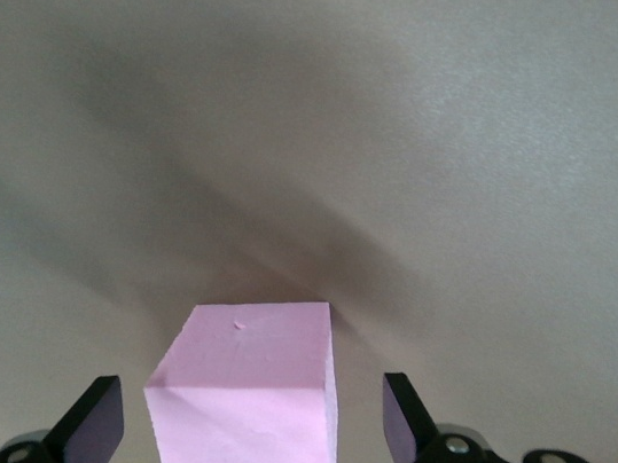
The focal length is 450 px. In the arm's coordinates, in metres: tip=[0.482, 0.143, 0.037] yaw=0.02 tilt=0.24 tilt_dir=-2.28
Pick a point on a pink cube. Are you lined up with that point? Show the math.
Pink cube: pixel (250, 402)
Going straight down, the gripper lands at: (253, 382)
Error right in the picture ≈ 0.003 m
Error up in the picture ≈ 0.007 m (measured parallel to the ground, though from here the point appears below the landing spot)
Picture right, in the arm's axes = (cos(yaw), sin(yaw)) = (cos(0.02), sin(0.02)) = (1.000, 0.020)
Picture up, in the arm's axes = (-sin(yaw), cos(yaw)) = (-0.020, 1.000)
Move = error right × picture right + error up × picture up = 0.003 × (1.000, 0.020) + 0.007 × (-0.020, 1.000) = (0.003, 0.007) m
Target = tip + move = (0.482, 0.143) + (0.003, 0.007) = (0.485, 0.150) m
Length of the move = √(0.003² + 0.007²) = 0.008 m
Lined up (within 0.02 m)? 0.008 < 0.02, so yes
